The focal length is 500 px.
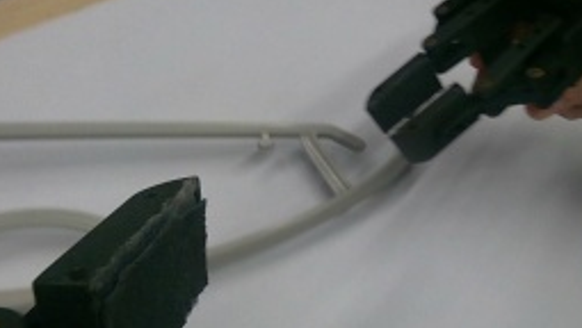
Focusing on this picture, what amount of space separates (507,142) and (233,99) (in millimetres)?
198

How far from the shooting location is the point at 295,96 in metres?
0.364

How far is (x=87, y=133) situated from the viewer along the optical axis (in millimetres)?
315

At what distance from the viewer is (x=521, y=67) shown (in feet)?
0.674

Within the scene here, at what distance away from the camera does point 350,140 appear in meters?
0.319

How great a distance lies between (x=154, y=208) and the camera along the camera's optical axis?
0.280 ft

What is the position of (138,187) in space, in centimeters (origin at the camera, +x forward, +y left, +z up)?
(29.1, 8.4, -1.4)

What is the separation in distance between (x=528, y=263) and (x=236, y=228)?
16.5cm

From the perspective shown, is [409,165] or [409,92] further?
[409,165]

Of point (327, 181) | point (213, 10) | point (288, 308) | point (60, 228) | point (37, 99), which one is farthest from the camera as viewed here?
point (213, 10)

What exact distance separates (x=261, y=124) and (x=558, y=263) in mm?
198

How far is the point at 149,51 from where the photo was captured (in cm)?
39.3

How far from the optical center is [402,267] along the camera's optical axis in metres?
0.259

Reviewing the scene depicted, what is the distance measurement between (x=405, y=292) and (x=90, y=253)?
8.00 inches

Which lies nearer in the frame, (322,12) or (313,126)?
(313,126)

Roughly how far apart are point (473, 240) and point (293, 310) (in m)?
0.113

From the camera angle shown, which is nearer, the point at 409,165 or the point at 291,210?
the point at 291,210

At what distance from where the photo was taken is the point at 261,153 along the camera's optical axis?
1.042 ft

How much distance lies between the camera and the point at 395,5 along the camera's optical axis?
1.593 feet

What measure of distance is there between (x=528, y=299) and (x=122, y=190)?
0.230 meters

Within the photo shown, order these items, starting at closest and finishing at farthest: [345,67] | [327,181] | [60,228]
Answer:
[60,228]
[327,181]
[345,67]

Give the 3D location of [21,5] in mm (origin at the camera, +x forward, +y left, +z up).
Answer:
(473, 234, 139)

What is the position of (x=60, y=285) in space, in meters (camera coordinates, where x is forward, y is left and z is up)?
(0.066, 0.028, -0.015)
